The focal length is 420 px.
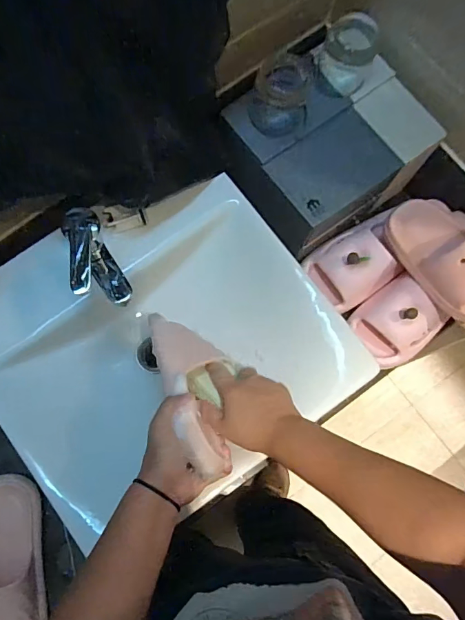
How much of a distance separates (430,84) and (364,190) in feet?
0.577

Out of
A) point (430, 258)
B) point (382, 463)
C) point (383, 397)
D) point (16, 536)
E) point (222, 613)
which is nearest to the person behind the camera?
point (222, 613)

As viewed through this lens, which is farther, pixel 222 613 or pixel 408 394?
pixel 408 394

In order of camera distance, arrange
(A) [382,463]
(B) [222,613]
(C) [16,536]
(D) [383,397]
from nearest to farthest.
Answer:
(B) [222,613]
(A) [382,463]
(C) [16,536]
(D) [383,397]

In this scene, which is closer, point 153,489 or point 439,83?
point 153,489

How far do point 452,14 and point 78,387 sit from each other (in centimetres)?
69.4

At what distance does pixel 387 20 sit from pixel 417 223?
0.277m

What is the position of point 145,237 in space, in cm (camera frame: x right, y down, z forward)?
(-12.8, -9.8, 62.7)

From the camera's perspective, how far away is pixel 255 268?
65.4 centimetres

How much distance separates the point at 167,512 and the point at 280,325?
1.121 feet

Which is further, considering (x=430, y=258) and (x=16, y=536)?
(x=430, y=258)

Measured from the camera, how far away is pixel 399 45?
715 mm

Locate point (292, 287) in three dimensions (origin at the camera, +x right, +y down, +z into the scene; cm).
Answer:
(8.1, -2.5, 64.4)

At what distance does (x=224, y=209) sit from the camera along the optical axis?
0.643 meters

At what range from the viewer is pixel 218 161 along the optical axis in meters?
0.666

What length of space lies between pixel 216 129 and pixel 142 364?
347 mm

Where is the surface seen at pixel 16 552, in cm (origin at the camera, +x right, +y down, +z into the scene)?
(-30.6, 34.3, 51.7)

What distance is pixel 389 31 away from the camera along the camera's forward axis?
0.714 m

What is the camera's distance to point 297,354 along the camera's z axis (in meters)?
0.651

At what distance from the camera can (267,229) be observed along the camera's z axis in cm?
64.0

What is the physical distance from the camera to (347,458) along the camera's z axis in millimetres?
407

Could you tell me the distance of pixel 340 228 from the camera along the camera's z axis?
0.763 meters

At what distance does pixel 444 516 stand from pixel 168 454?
0.824 ft
